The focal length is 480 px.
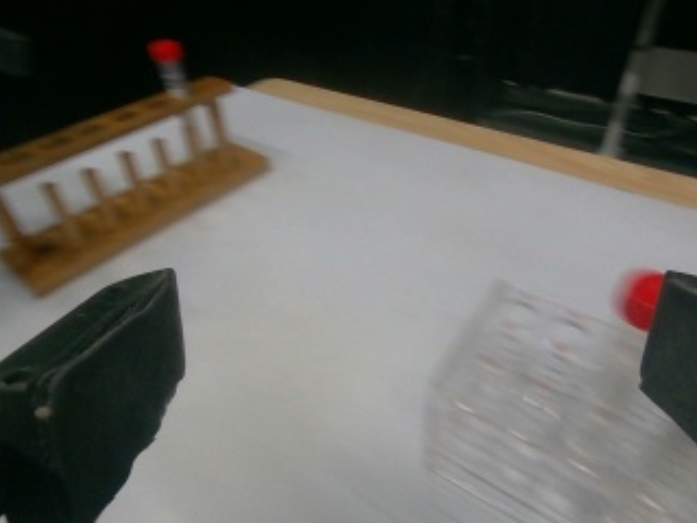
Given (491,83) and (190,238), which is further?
(491,83)

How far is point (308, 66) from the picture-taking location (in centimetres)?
167.7

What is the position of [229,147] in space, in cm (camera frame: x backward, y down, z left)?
(-50.3, -12.1, 12.5)

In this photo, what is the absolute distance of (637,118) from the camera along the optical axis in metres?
1.852

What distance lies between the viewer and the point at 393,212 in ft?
1.392

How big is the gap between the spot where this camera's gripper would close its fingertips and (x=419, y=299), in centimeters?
23.1

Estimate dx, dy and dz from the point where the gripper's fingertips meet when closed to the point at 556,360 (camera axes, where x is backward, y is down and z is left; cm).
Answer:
(-9.6, 3.8, -8.0)

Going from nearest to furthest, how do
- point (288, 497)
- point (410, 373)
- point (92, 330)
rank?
point (92, 330)
point (288, 497)
point (410, 373)

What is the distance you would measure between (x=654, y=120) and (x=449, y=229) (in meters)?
1.930

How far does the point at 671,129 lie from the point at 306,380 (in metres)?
2.064

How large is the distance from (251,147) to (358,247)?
222 millimetres

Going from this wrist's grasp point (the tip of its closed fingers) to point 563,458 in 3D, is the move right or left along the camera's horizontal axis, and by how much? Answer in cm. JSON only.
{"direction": "right", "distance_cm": 7.0}

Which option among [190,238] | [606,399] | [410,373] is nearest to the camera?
[606,399]

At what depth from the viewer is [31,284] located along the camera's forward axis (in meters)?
0.356

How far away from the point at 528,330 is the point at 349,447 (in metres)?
0.114

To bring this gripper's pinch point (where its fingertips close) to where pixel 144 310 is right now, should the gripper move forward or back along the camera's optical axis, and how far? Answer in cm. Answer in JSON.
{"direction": "back", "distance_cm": 3.7}

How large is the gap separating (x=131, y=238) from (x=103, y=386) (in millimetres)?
368

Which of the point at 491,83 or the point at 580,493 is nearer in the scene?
the point at 580,493

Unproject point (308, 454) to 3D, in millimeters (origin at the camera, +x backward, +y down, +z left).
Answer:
(-255, 104, 21)

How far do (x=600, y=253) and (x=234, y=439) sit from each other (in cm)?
29.8

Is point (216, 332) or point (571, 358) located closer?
point (571, 358)

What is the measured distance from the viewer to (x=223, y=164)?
1.520 ft

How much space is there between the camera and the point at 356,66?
1.644 meters

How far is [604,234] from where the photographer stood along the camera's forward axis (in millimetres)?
382

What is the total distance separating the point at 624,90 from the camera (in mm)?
1517

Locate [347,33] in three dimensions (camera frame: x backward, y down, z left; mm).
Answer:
(-1584, -764, 3)

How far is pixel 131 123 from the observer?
0.397m
